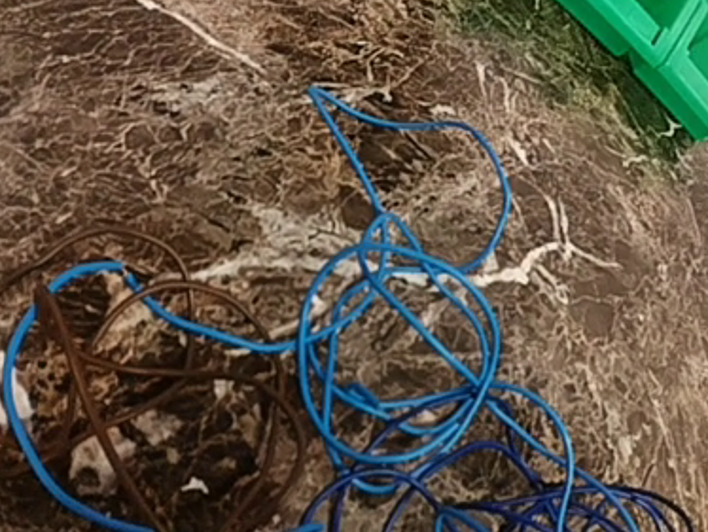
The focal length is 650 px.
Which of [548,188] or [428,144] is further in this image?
[548,188]

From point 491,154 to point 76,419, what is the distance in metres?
0.200

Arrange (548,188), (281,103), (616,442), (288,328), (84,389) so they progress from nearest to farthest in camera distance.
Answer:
(84,389)
(288,328)
(281,103)
(616,442)
(548,188)

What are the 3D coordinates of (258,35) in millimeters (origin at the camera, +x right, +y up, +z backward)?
(-33, 79, -212)

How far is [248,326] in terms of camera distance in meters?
0.162

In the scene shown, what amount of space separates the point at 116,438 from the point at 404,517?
0.259 ft

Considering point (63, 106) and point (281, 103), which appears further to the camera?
point (281, 103)

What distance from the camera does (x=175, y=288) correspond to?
0.481ft

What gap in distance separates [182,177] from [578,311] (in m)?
0.170

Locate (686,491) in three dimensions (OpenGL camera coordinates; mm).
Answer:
(151, -102, -257)

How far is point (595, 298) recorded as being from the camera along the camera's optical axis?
272 mm

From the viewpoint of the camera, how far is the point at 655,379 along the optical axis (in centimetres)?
27.8

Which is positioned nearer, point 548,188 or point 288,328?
point 288,328

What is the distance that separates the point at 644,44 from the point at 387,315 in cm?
33.3

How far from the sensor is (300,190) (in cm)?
19.3

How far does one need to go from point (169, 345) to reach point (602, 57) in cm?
39.4

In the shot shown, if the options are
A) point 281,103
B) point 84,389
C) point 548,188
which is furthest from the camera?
point 548,188

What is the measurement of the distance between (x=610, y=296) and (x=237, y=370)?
19.3 centimetres

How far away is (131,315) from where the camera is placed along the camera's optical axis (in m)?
0.144

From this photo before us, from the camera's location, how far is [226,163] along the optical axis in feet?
0.590

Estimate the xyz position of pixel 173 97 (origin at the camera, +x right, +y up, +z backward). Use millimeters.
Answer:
(-52, 49, -178)

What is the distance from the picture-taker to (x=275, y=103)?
0.202m

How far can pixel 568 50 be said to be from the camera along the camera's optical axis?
0.386 m
